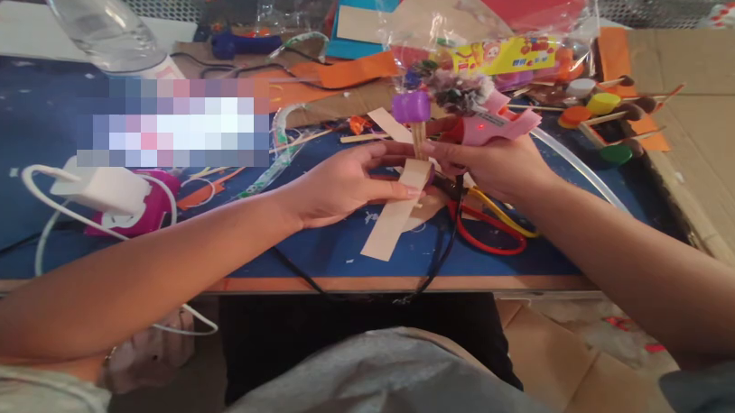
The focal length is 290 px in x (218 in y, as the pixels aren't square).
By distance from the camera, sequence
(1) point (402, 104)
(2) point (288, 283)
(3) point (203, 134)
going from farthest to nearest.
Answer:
(3) point (203, 134) → (2) point (288, 283) → (1) point (402, 104)

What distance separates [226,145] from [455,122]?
27.5cm

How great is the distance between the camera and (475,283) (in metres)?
0.295

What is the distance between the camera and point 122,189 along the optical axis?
0.278 meters

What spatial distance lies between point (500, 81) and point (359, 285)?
1.361ft

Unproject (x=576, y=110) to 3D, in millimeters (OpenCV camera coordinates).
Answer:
(283, -173, 389)

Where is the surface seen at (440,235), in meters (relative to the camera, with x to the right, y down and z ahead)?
(0.080, 0.042, 0.317)

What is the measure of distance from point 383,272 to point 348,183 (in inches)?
5.21

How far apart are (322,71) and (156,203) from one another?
0.312 meters

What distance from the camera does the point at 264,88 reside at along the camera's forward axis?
1.209 ft

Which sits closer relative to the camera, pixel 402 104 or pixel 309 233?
pixel 402 104

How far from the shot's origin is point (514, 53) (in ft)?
1.251

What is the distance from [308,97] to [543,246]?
1.271 feet

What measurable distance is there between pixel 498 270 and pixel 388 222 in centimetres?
14.1

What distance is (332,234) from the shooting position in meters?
0.307

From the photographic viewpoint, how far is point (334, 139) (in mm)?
379

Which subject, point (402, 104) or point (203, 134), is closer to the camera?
point (402, 104)

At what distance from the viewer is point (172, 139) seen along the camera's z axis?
1.037 feet

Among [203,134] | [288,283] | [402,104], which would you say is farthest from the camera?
[203,134]

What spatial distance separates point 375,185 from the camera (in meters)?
0.234

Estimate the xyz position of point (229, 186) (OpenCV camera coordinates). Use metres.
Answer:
(-0.165, -0.031, 0.338)

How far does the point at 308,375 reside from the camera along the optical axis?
12.80 inches
